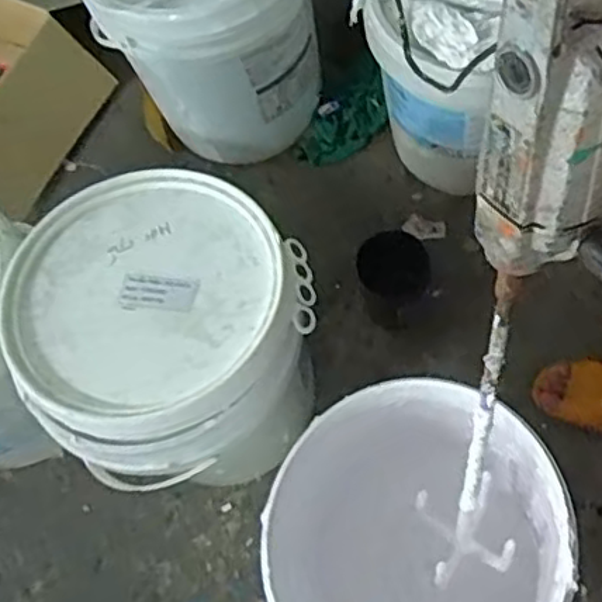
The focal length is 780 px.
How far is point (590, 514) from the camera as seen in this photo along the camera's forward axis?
3.661 ft

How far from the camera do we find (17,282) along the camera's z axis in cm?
90.2

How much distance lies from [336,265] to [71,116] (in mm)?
554

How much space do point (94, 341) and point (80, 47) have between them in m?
0.750

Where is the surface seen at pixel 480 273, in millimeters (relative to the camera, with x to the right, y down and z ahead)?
(294, -47, 1251)

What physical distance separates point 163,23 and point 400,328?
581mm

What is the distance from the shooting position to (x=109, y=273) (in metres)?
0.906

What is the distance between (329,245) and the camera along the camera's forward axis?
4.449 ft

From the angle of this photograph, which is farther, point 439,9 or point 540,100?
point 439,9

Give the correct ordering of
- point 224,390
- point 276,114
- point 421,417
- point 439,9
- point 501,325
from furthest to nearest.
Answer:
1. point 276,114
2. point 421,417
3. point 439,9
4. point 224,390
5. point 501,325

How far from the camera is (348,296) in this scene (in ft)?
4.234

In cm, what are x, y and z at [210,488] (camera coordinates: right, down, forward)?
(-12.5, 26.7, 122.2)

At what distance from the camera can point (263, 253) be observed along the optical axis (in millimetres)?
886

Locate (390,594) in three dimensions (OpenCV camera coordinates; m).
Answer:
(0.115, 0.350, 0.999)

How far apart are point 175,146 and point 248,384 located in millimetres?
723

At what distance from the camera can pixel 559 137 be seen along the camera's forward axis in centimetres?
38.9

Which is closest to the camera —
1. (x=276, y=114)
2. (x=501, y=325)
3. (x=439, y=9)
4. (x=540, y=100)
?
(x=540, y=100)

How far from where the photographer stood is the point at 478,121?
1061 mm

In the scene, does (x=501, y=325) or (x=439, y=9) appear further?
(x=439, y=9)

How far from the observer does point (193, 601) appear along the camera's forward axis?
119.0 centimetres

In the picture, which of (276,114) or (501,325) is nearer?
(501,325)

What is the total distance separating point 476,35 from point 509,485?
23.01 inches

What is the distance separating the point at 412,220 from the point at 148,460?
627 millimetres
